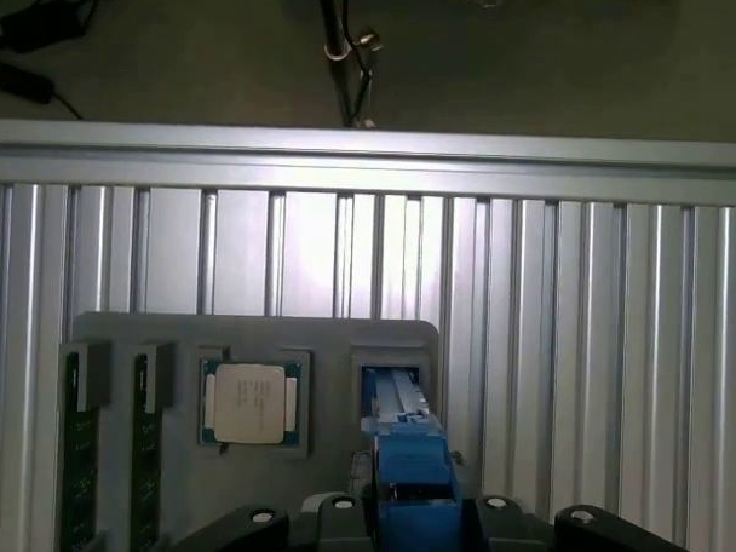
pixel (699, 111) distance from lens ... 113 centimeters
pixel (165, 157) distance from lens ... 28 centimeters
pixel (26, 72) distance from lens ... 112 centimeters
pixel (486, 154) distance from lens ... 28 centimeters
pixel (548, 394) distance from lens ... 27 centimeters
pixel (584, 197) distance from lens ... 28 centimeters
